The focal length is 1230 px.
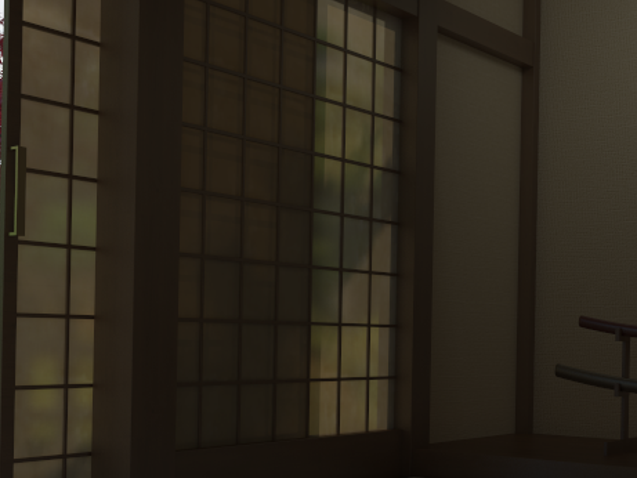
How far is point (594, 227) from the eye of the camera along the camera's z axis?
7.07 meters

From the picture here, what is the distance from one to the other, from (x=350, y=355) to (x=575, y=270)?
1940mm

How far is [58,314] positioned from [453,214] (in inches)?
112

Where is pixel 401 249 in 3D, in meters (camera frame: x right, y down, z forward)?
(0.40, 0.05, 6.07)

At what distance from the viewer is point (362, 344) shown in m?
5.79

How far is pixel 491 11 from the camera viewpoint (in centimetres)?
697

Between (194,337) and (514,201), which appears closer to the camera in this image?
(194,337)

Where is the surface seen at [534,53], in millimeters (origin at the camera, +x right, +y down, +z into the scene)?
(1210, -1048, 7267)

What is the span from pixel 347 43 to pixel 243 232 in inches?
47.6

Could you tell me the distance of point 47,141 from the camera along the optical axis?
4.25 m

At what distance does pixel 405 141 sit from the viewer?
6.10 m

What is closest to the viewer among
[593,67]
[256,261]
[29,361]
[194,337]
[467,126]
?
[29,361]

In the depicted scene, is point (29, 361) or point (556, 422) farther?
point (556, 422)

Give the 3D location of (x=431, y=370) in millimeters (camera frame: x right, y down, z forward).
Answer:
(571, 674, 6314)

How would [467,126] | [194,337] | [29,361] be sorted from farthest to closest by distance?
[467,126]
[194,337]
[29,361]

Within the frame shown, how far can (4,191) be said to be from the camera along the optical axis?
13.3ft

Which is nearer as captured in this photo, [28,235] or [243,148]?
[28,235]

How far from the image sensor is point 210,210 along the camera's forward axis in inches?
191

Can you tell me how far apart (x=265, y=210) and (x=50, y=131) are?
118cm

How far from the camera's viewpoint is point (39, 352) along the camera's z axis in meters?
4.18

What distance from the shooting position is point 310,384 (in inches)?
213

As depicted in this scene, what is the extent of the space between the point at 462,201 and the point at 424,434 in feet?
4.28
